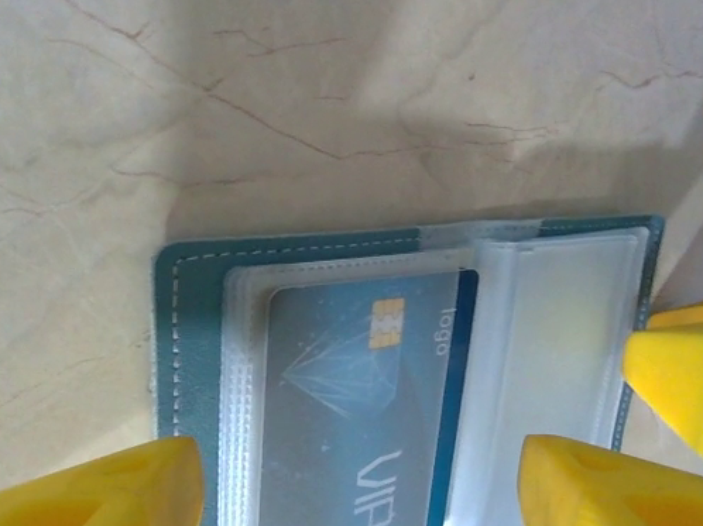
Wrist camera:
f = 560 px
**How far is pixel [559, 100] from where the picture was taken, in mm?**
149

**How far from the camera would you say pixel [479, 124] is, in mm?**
136

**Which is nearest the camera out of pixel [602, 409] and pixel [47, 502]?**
pixel [47, 502]

